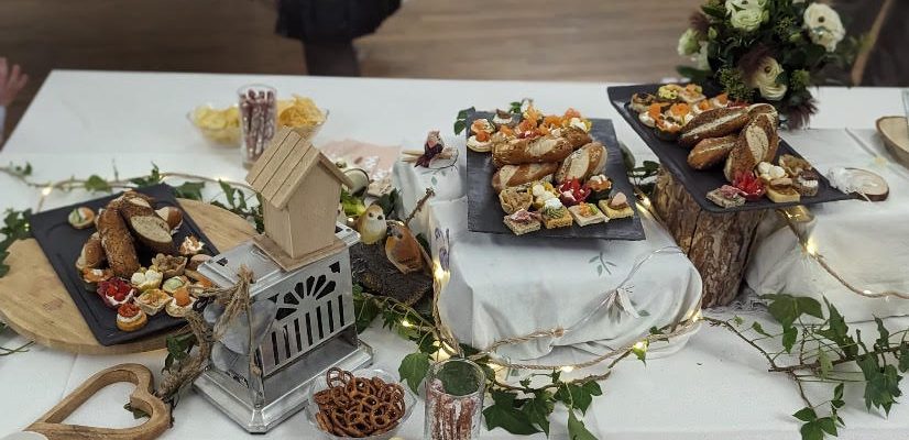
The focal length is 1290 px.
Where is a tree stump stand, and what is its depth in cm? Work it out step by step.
Location: (708, 238)
Edges: (659, 172), (741, 283)
Size in the image = √((741 − 659)² + (283 − 172)²) = 138 px
Physical size ≈ 17.5 cm
Depth = focal length × physical size ÷ size in the image = 1290 × 17.5 ÷ 138 = 163.6 cm
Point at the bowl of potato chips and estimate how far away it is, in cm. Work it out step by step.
Location: (230, 120)
Edges: (193, 124), (327, 113)
Size in the image = √((327 − 193)² + (124 − 113)²) = 134 px
Physical size ≈ 20.4 cm
Depth = focal length × physical size ÷ size in the image = 1290 × 20.4 ÷ 134 = 196.4 cm
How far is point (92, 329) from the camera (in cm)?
155.8
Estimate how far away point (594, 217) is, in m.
1.562
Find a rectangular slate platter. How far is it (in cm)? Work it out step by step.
Location: (707, 176)
Edges: (610, 99), (850, 198)
Size in the image = √((850 − 610)² + (198 − 99)²) = 260 px
Physical size ≈ 33.0 cm
Depth = focal length × physical size ÷ size in the image = 1290 × 33.0 ÷ 260 = 163.7 cm
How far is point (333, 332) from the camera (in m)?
1.544
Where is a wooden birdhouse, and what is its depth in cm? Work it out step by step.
Location: (296, 199)
Edges: (291, 130), (302, 264)
Size in the image = √((302 − 291)² + (264 − 130)²) = 134 px
Physical size ≈ 15.1 cm
Depth = focal length × physical size ÷ size in the image = 1290 × 15.1 ÷ 134 = 145.4 cm
